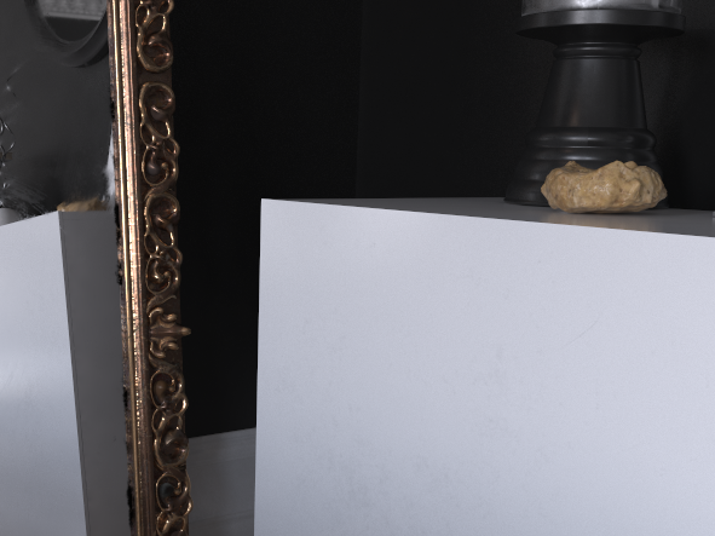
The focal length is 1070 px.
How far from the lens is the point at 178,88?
2.25m

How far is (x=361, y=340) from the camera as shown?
1.59 m

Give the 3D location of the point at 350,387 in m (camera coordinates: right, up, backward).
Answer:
(-0.01, -0.18, -1.61)

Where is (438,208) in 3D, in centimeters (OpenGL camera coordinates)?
(12, 9, -163)

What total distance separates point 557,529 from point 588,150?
0.68 m

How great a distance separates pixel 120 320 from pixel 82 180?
0.89 feet

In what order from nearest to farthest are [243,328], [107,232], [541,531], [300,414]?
[541,531] < [300,414] < [107,232] < [243,328]

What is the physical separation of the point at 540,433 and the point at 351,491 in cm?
39

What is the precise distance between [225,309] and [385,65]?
66 cm

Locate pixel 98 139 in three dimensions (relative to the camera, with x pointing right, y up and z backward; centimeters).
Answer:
(-48, 24, -200)

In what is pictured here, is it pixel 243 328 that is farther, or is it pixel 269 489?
pixel 243 328

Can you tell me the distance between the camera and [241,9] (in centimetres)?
233

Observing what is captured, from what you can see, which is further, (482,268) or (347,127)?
(347,127)

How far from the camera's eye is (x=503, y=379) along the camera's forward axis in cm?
138

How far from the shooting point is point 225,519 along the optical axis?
94.6 inches

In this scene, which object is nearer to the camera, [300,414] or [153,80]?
[300,414]

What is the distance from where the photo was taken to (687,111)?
6.31ft

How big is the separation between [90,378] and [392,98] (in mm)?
963

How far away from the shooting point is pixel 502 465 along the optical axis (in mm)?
1385

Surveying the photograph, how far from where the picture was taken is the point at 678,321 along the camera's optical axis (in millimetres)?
1187

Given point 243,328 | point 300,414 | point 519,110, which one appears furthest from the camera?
point 243,328

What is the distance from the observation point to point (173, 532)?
2098mm

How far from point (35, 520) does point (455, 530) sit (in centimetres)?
87
